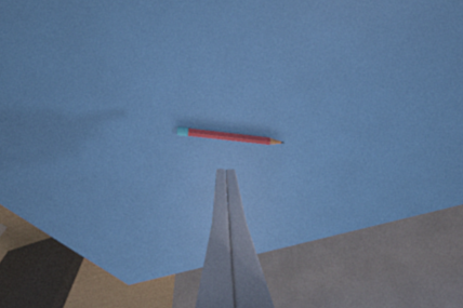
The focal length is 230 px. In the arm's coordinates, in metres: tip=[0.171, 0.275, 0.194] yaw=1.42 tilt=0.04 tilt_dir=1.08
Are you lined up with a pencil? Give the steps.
Pencil: at (226, 136)
Where the gripper would land: (216, 86)
Offset right in the image ≈ 0.014 m
Offset up in the image ≈ -0.060 m
Image right, in the arm's axes = (cos(yaw), sin(yaw)) = (cos(1.42), sin(1.42)) = (0.150, 0.989)
Image up, in the arm's axes = (-sin(yaw), cos(yaw)) = (-0.989, 0.150)
Move = offset right · image right + offset up · image up = 0.014 · (0.150, 0.989) + (-0.060) · (-0.989, 0.150) = (0.061, 0.005) m
Goal = tip + move = (0.171, 0.275) + (0.061, 0.005) = (0.232, 0.280) m
Length of the move = √(0.061² + 0.005²) = 0.061 m
Lined up (within 0.02 m)? 0.061 ≥ 0.02, so no
